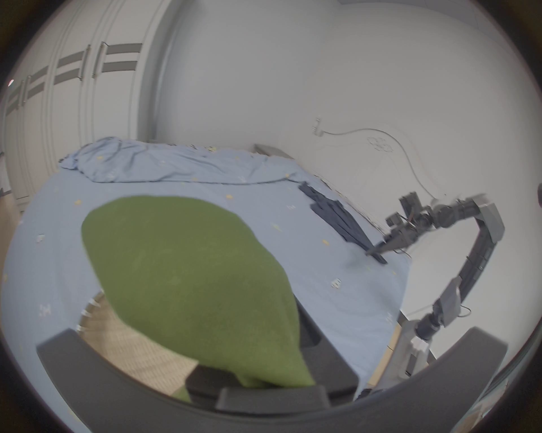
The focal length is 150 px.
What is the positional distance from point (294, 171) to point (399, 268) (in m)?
0.938

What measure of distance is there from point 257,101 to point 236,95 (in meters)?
0.256

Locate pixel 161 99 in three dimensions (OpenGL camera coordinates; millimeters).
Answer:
(-996, 1076, -903)

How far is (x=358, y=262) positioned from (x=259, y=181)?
650 mm

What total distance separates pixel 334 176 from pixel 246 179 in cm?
90.8

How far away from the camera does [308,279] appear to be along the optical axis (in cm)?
41.5

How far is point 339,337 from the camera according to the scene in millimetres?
284

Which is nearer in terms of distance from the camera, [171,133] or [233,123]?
[171,133]

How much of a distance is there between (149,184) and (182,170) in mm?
162

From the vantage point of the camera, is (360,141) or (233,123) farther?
(233,123)

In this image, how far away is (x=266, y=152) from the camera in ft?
5.025

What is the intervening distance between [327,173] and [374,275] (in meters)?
1.049

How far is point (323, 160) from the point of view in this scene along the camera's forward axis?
4.376 ft

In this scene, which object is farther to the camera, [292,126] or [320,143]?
[292,126]

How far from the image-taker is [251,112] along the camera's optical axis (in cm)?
142.5

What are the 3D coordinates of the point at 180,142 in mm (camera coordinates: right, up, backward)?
(-952, 784, -1288)

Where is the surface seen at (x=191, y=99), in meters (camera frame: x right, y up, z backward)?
(-0.753, 1.123, -1.050)

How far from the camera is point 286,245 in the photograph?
50.5 cm

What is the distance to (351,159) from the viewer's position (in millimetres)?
1102

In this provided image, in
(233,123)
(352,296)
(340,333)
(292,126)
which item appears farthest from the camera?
(292,126)

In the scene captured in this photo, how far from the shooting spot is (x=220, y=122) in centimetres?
135.7

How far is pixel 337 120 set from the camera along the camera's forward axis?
1.140m

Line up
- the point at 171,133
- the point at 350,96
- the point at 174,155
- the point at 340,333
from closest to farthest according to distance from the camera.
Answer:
the point at 340,333 → the point at 174,155 → the point at 350,96 → the point at 171,133
